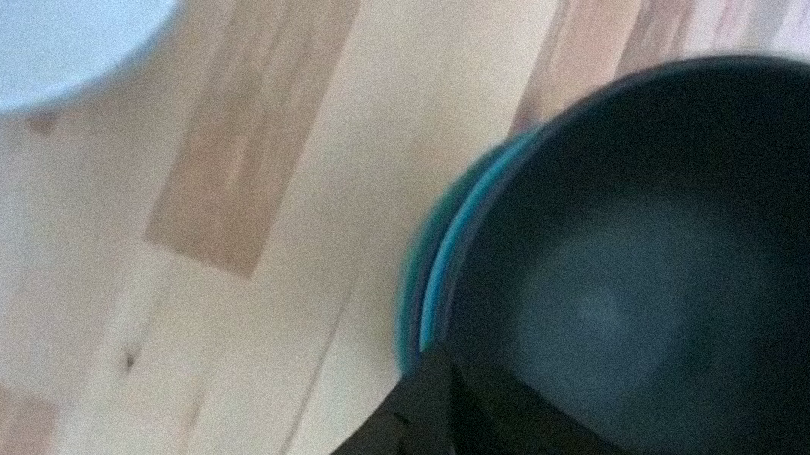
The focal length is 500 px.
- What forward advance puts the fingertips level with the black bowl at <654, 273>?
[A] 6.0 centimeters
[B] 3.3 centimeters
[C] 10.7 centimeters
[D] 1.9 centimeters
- [A] 6.0 centimeters
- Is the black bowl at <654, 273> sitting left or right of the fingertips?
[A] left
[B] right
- [B] right
